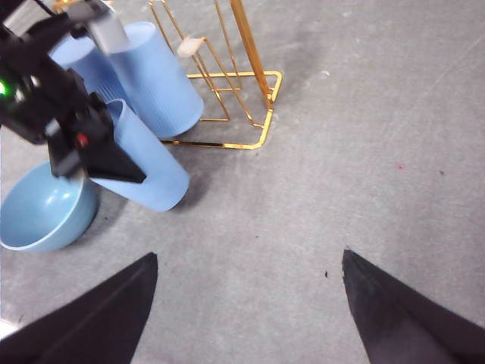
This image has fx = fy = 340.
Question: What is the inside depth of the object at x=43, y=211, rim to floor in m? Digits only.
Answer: 0.049

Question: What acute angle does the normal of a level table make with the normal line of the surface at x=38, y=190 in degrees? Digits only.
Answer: 61

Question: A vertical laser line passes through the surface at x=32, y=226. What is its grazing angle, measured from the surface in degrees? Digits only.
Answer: 41

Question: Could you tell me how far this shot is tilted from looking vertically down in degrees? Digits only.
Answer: 36

